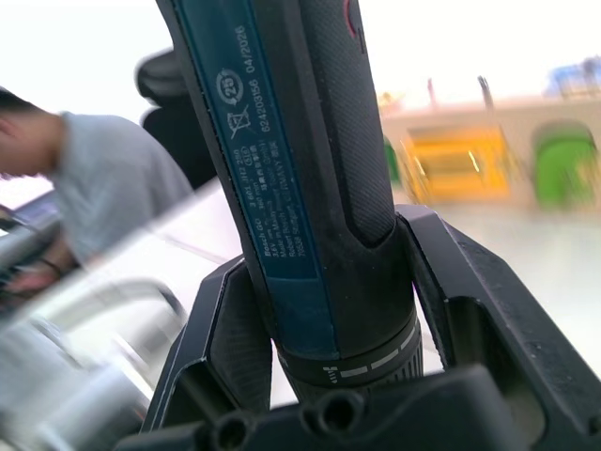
Estimate how far from the lens the surface at (372,129) is. (Unit: mm) No need to be exact.
approximately 67 millimetres

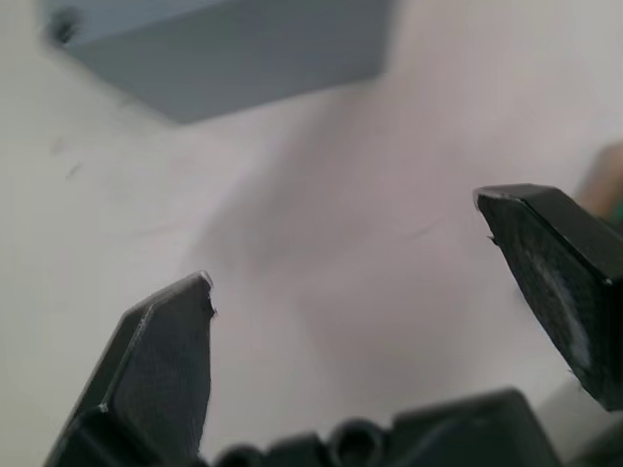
Estimate how far from the lens the surface at (146,334) is. (Unit: mm) No need to be exact.
approximately 75 millimetres

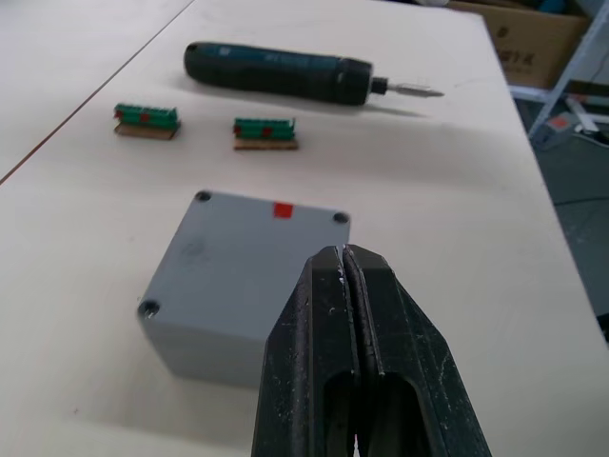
Estimate how far from the lens the surface at (343,215) is. (Unit: mm) No need to be exact.
approximately 175 millimetres

